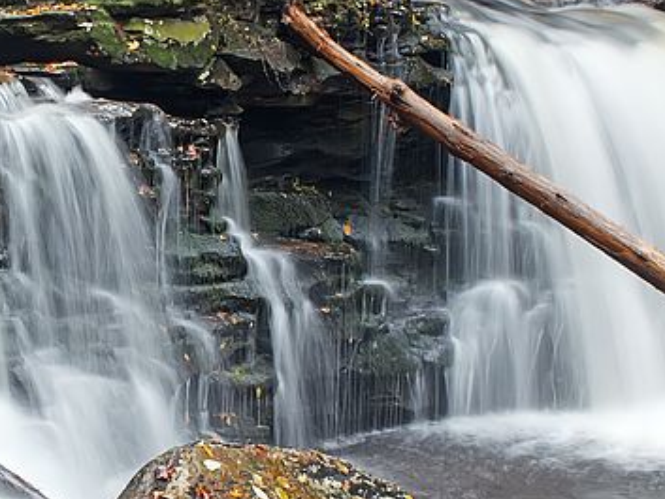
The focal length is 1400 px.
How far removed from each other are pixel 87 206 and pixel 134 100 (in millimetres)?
1348

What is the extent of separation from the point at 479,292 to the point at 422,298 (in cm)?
51

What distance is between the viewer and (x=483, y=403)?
39.6ft

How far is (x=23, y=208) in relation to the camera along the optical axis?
9.76 meters

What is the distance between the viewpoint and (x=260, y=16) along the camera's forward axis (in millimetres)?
11719

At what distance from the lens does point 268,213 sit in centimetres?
1187

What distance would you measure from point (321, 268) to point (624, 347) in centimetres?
295

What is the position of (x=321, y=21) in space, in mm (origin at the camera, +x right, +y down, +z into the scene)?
(-109, -1895, 11917)

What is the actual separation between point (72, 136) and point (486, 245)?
4.10m

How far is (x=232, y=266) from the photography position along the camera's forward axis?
35.1 ft

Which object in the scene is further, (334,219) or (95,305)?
(334,219)

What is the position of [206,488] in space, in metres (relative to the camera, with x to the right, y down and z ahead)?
(-0.43, 0.82, 4.78)

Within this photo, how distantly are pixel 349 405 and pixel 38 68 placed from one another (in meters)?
3.65

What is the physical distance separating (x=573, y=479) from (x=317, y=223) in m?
3.28

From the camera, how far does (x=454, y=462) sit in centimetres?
1045

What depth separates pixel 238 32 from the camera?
11.4m

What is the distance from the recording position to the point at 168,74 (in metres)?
10.9

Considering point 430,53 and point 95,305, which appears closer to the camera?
point 95,305

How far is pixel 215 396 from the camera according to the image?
10304mm

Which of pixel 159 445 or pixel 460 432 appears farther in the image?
pixel 460 432

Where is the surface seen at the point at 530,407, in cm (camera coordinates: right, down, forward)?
(167, 135, 1218)
